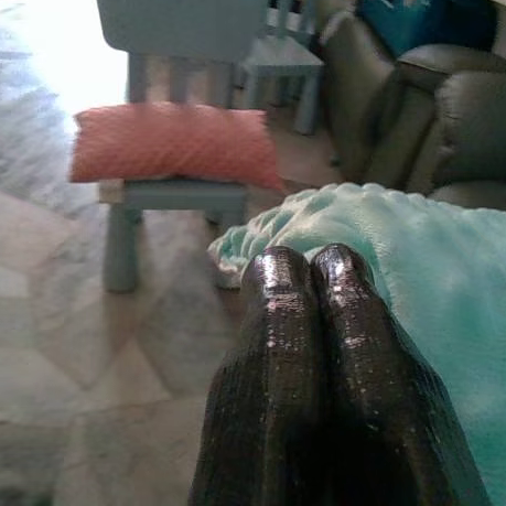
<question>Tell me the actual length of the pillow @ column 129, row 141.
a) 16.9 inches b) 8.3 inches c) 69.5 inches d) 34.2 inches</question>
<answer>a</answer>
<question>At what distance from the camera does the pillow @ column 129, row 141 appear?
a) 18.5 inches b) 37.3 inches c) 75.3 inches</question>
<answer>b</answer>
